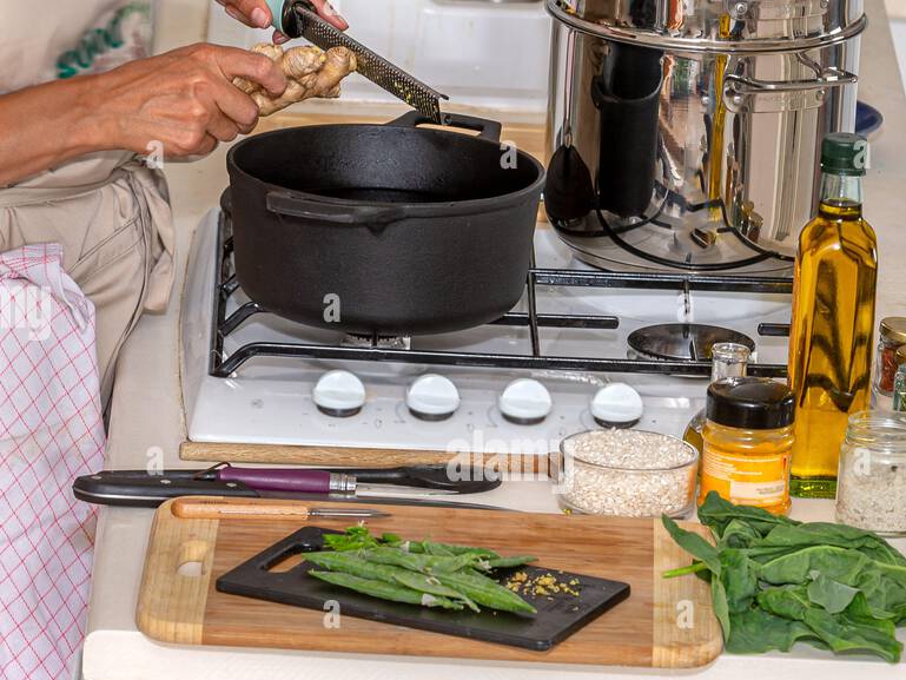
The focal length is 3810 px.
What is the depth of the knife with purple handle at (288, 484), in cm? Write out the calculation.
Endpoints: (73, 489), (500, 476)
Actual size: about 31.3 cm
Size in the image = sqrt((500 - 73)^2 + (489 - 476)^2) = 427 px
Distance from the camera = focal length * actual size / size in the image = 3810 * 31.3 / 427 = 279.3 cm
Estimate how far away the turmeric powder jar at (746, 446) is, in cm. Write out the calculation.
Endpoints: (748, 377), (748, 508)
Actual size: about 9.5 cm
Size in the image = 508 - 377 = 131 px
Distance from the camera = focal length * actual size / size in the image = 3810 * 9.5 / 131 = 276.3 cm
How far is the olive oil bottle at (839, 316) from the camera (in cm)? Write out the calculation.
Endpoints: (846, 134), (820, 497)
Actual size: about 27.4 cm
Size in the image = sqrt((846 - 820)^2 + (497 - 134)^2) = 364 px
Distance from the camera = focal length * actual size / size in the image = 3810 * 27.4 / 364 = 286.8 cm
